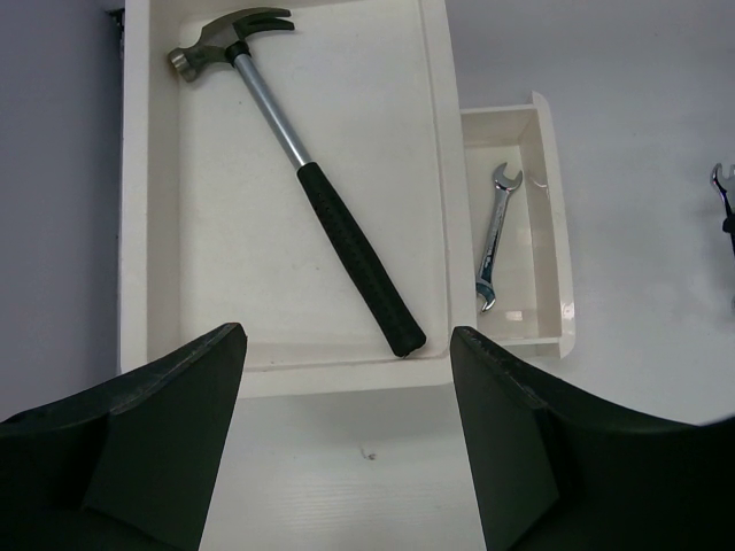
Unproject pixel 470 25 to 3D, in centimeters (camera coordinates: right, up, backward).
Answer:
(13.4, 31.9, -55.2)

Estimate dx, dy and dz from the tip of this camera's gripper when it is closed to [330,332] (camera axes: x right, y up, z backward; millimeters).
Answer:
(-13, -12, -118)

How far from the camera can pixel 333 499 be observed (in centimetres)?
48.5

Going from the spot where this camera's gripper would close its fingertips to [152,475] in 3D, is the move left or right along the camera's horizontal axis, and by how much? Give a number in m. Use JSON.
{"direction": "left", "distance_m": 0.035}

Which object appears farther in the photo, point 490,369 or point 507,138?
point 507,138

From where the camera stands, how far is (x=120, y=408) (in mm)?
79

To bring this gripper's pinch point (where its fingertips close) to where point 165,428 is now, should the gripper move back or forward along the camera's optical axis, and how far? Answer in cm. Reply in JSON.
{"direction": "back", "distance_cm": 5.7}

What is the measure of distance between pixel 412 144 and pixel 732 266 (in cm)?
43.9

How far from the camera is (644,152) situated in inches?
20.25

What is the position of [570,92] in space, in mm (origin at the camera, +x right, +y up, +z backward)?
(248, 227, -530)

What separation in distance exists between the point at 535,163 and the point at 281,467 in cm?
42.7

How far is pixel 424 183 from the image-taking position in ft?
0.895

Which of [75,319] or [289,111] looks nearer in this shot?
[289,111]

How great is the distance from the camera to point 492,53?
0.544 metres

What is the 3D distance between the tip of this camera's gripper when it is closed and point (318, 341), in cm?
12.0

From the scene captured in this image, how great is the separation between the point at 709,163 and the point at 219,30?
53.8 centimetres

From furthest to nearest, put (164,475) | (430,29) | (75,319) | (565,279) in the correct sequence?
(75,319)
(565,279)
(430,29)
(164,475)

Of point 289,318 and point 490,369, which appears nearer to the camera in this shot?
point 490,369

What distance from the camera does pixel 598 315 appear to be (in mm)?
493

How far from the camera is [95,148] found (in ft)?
1.794

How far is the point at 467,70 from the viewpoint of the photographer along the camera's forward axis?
54.3 cm

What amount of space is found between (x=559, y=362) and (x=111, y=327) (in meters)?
0.533

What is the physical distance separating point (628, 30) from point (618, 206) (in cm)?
22.2

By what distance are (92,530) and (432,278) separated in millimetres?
214

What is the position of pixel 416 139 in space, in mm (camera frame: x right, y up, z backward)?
(33, 89, -277)

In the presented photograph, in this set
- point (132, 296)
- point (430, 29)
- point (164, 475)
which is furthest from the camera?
point (430, 29)

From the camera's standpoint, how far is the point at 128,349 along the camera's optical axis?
0.789 feet
